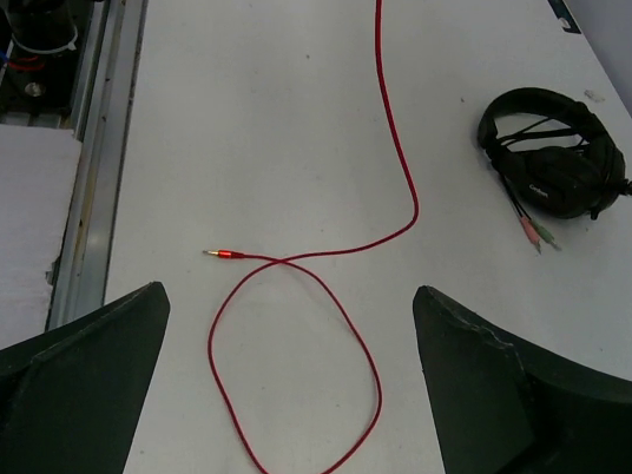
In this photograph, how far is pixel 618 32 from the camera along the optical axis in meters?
0.729

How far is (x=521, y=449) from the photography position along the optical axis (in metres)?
0.078

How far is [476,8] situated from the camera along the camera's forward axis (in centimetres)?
75.7

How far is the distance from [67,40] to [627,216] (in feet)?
2.289

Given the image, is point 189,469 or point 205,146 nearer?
point 189,469

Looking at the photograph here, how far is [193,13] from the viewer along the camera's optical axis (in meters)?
0.604

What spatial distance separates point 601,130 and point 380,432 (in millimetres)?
469

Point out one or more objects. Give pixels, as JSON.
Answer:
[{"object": "long thin red cable", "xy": [379, 41]}]

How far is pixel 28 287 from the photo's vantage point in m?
0.382

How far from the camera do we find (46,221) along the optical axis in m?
0.415

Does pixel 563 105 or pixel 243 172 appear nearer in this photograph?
pixel 243 172

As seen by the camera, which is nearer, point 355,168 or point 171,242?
point 171,242

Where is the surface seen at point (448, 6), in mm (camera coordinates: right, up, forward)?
(212, 369, 743)

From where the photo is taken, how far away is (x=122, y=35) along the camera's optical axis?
56.6 cm

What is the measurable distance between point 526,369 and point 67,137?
49.9 centimetres

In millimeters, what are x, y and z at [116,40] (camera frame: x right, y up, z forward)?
(-244, 240, 560)

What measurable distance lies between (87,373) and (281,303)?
331 millimetres

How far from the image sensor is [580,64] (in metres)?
0.739
